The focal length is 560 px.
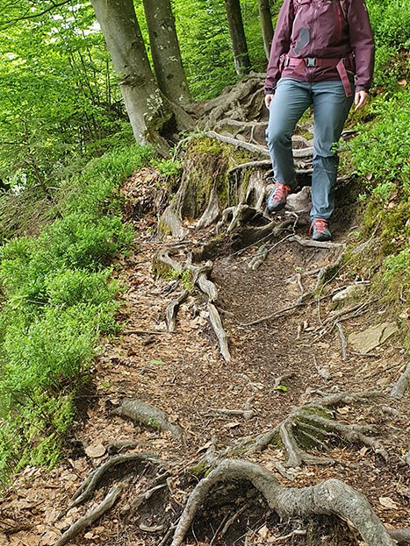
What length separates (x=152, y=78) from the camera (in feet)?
30.4

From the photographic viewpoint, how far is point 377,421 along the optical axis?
3728 millimetres

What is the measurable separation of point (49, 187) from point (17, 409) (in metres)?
6.62

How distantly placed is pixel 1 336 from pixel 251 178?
3.70 m

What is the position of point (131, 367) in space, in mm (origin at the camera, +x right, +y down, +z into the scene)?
(-719, 909, 5361)

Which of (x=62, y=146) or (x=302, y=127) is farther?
(x=62, y=146)

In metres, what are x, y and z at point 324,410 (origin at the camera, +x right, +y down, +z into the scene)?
(0.80, 0.93, 3.88)

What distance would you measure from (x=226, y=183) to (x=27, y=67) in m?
7.40

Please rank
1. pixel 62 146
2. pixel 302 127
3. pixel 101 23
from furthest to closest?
pixel 62 146 → pixel 101 23 → pixel 302 127

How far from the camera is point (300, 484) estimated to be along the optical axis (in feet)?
10.5

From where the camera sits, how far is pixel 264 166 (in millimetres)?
7303

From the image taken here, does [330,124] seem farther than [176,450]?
Yes

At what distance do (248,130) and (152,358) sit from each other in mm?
4330

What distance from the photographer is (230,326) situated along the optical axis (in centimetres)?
570

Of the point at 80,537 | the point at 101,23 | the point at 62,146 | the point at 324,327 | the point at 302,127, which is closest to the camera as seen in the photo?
the point at 80,537

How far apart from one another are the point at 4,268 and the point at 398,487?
6426 mm

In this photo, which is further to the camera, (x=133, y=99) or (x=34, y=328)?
(x=133, y=99)

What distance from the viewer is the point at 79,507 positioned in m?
3.98

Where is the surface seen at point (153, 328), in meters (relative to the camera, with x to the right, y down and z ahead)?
(-0.58, 0.60, 6.12)

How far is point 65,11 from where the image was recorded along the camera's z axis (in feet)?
37.7

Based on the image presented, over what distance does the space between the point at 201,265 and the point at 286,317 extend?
4.77 ft

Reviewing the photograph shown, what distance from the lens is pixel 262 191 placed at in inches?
277

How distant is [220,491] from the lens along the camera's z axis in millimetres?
3448
